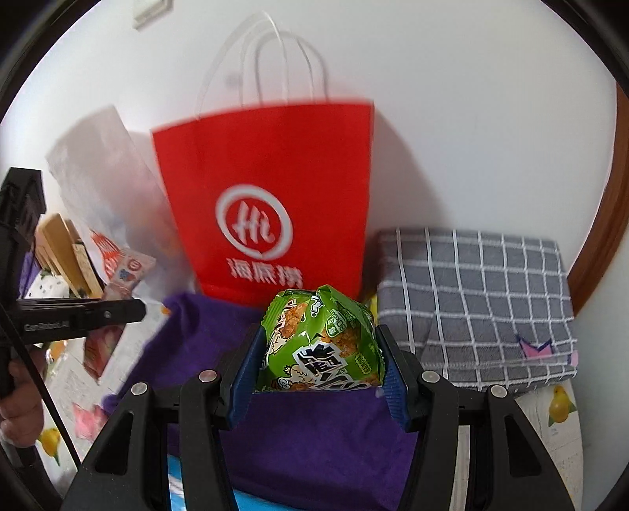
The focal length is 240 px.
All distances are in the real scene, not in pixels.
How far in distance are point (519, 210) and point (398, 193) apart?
20.2 centimetres

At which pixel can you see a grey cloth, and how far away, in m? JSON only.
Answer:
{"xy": [479, 298], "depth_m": 0.270}

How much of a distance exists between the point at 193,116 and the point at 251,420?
1.320 feet

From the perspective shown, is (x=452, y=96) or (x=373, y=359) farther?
(x=452, y=96)

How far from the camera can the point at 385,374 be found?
0.298 ft

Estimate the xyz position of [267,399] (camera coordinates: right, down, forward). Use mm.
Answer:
(-59, 148, 239)

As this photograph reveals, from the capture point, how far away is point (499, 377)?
19.5cm

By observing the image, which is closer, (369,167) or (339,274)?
(369,167)

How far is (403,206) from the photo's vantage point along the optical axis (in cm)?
31.8

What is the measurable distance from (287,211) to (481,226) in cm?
28.9

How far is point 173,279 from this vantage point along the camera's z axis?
0.32 meters

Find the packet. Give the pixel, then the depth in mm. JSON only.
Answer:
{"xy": [320, 342], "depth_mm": 85}

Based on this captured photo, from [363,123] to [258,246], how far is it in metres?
0.16

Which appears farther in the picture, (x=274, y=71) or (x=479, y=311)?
(x=479, y=311)

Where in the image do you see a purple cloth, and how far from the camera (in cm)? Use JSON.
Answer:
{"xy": [314, 440], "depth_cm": 20.1}

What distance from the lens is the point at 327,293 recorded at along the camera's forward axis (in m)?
0.10

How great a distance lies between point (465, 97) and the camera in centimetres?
19.8

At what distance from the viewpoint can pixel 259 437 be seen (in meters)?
0.20

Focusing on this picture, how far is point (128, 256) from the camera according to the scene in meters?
0.17

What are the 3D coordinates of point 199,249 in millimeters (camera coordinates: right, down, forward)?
(-152, -23, 279)
